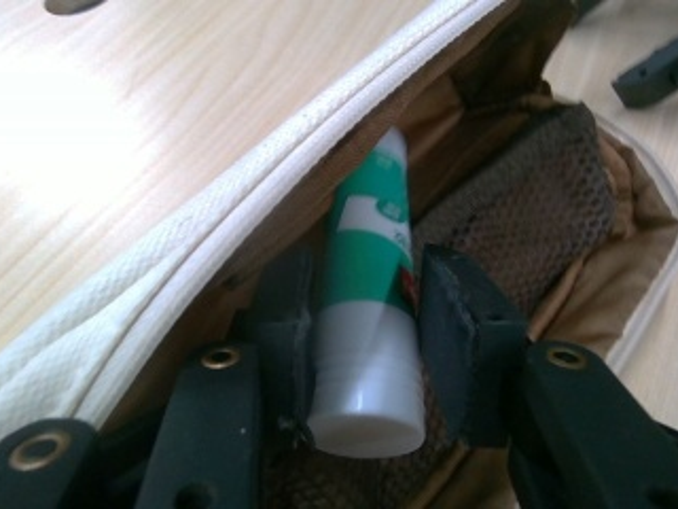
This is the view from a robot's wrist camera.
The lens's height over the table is 0.160m.
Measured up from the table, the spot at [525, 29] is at 0.053m.
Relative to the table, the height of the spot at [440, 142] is 0.017m.
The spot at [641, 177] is 0.024m above the table.
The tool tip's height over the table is 0.058m.
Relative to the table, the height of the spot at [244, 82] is 0.000m.
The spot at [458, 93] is 0.024m above the table.
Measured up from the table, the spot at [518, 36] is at 0.050m.
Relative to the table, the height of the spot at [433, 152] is 0.017m.
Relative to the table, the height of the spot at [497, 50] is 0.043m.
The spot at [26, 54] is 0.000m above the table.
